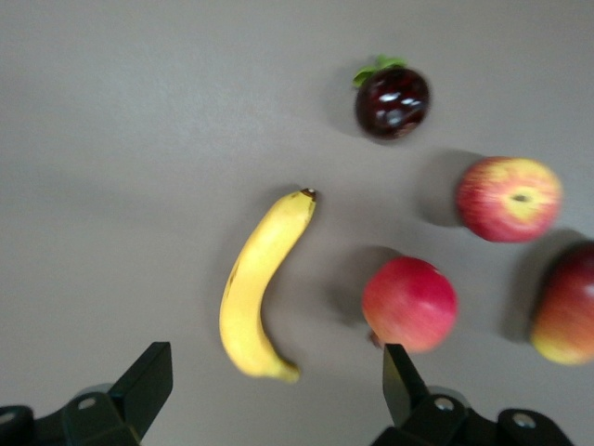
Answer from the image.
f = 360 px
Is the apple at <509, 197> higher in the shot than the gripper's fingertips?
Yes.
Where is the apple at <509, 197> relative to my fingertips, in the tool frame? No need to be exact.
Measured from the fingertips in gripper coordinates, the apple at <509, 197> lies 17 centimetres to the right, 7 centimetres up and 12 centimetres forward.
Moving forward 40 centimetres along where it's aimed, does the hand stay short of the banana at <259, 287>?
No.
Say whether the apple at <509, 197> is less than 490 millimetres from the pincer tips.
Yes.
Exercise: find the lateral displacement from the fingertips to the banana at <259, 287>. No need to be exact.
The off-center distance of the banana at <259, 287> from the gripper centerline is 3 centimetres to the left.
